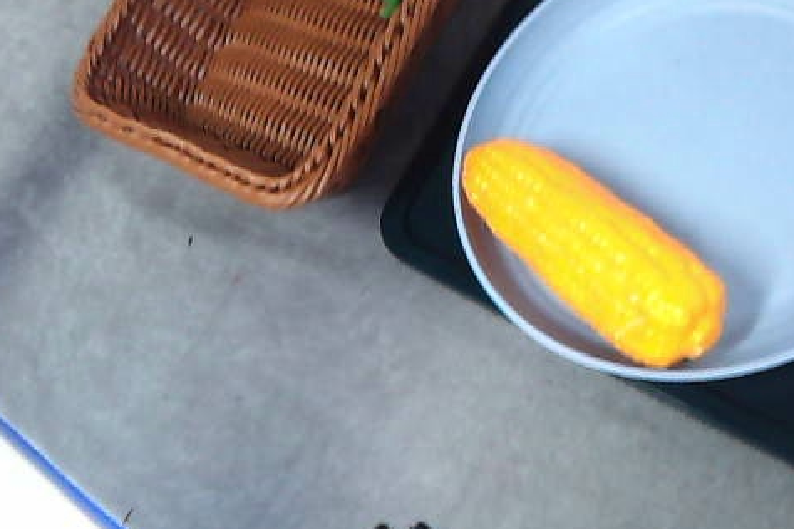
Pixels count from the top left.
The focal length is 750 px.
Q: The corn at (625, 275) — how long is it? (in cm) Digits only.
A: 13.2
